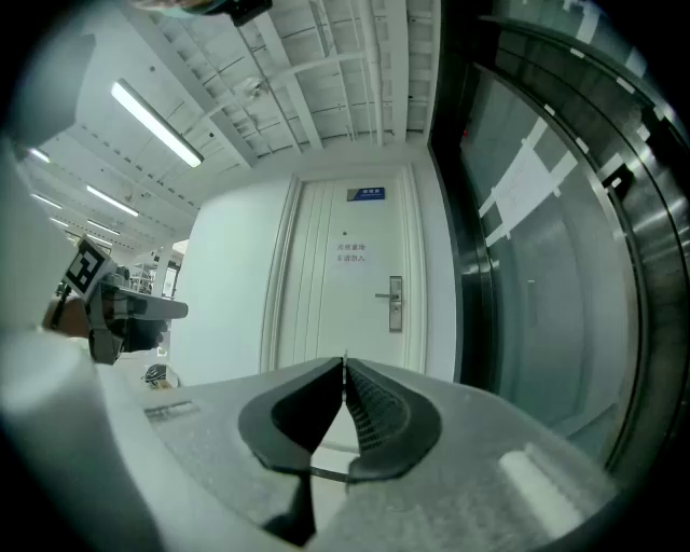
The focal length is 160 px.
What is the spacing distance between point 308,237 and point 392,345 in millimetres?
942

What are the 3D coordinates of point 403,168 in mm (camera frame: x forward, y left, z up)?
(1122, -462, 842)

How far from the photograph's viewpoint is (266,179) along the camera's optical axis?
1471mm

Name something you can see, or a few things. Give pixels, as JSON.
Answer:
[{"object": "key", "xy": [345, 356]}]

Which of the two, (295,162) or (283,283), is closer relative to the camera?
(283,283)

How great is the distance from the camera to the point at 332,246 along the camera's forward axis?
1131mm

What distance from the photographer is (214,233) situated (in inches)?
57.80

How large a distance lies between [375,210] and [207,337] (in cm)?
180.1

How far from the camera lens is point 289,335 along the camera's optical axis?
104.8 cm

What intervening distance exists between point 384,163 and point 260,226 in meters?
1.191

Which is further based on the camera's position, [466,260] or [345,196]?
[345,196]

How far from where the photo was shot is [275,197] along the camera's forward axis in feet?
4.420

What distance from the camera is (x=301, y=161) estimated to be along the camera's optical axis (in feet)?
4.678

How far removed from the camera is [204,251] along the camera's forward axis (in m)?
1.439

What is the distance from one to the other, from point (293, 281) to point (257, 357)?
2.008 feet

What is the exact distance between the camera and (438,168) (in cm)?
99.8

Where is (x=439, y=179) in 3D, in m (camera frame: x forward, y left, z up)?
(1.008, -0.695, 0.704)

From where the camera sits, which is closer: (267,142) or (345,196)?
(345,196)
